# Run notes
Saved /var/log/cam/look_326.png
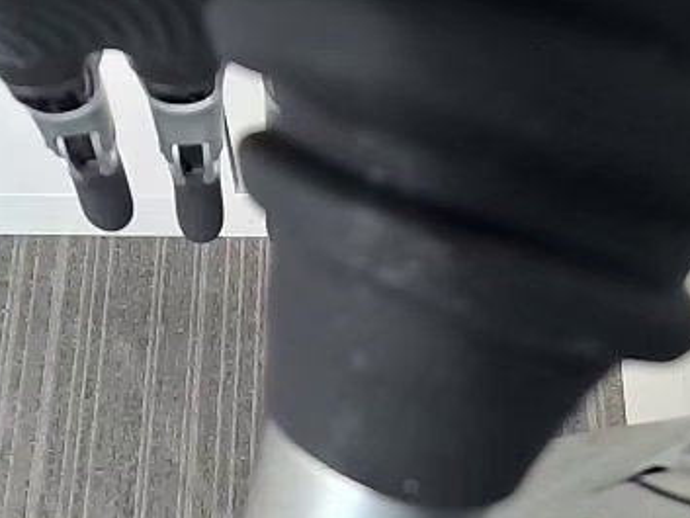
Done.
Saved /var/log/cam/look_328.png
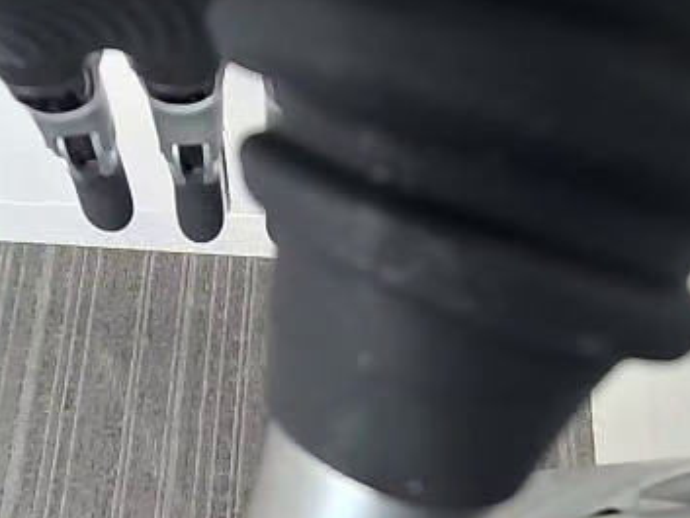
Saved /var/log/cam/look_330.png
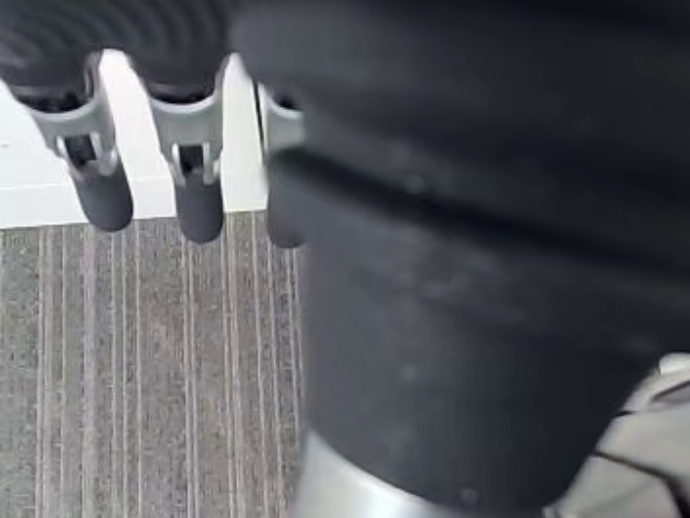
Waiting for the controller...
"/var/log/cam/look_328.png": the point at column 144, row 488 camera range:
0.539 meters
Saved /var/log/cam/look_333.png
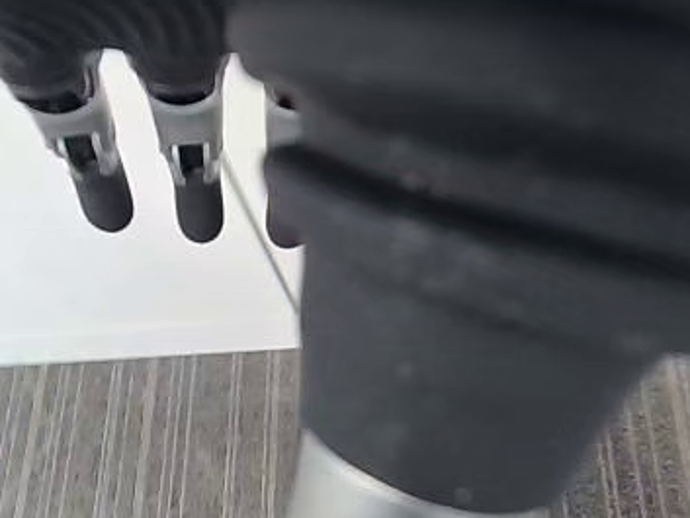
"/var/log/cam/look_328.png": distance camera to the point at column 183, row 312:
0.603 meters
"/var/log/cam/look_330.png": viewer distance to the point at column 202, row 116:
0.151 meters
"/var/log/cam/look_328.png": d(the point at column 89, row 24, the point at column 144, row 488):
0.538 meters
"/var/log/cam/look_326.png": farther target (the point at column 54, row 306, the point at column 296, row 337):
the point at column 54, row 306
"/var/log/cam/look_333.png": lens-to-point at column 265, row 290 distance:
0.575 meters
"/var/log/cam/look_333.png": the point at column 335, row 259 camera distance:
0.065 meters
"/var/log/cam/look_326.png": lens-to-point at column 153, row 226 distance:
0.617 meters
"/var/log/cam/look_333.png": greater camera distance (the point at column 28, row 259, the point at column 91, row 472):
the point at column 91, row 472
